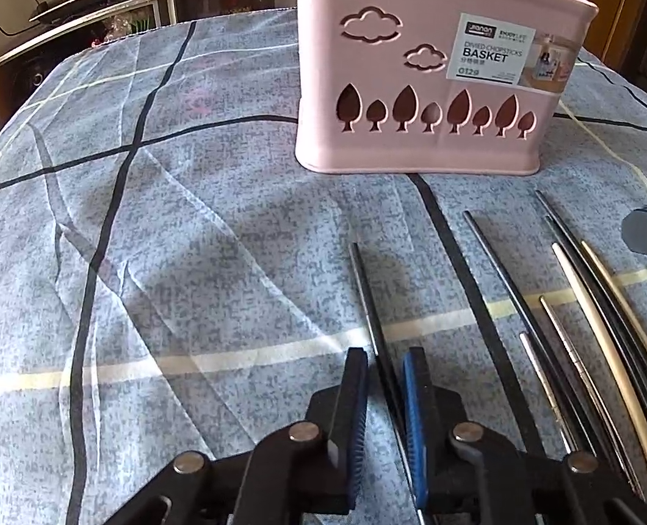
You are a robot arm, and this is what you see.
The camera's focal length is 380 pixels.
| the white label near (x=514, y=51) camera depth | 139 millimeters |
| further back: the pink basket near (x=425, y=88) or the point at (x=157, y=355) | The pink basket near (x=425, y=88) |
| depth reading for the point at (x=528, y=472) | 63 millimeters |
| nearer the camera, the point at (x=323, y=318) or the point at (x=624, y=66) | The point at (x=323, y=318) |
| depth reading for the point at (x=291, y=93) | 245 millimeters |
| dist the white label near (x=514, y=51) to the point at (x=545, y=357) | 138 millimeters |
